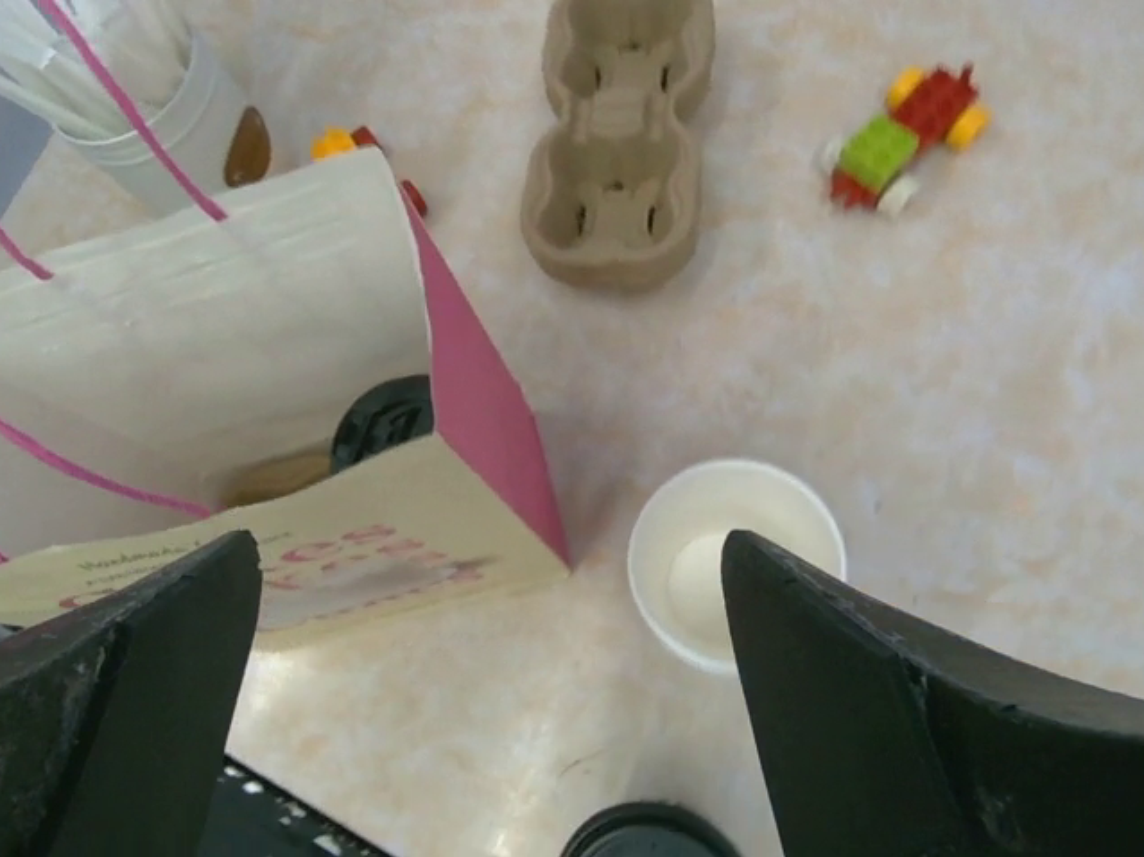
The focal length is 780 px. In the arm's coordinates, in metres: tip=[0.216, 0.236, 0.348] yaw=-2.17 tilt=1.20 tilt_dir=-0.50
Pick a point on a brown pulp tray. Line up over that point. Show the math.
Brown pulp tray: at (614, 171)
Spot straight below the gripper: (630, 645)
Gap right in the image ≈ 0.007 m, after correcting for the viewing angle (in raw pixels, the point is left of the landing spot)
Gap up in the image ≈ 0.293 m
Image right, in the arm's axes = (cos(yaw), sin(yaw)) = (cos(-2.17), sin(-2.17)) = (-0.564, -0.826)
Image up, in the arm's axes = (-sin(yaw), cos(yaw)) = (0.826, -0.564)
Move = gap right * image right + gap up * image up = 0.007 * (-0.564, -0.826) + 0.293 * (0.826, -0.564) = (0.238, -0.171) m
Target = tip + move = (0.216, 0.236) + (0.238, -0.171) = (0.454, 0.065) m
Distance to move = sqrt(0.238^2 + (-0.171)^2) = 0.293 m
Lined up before moving (within 0.02 m)? 0.293 >= 0.02, so no
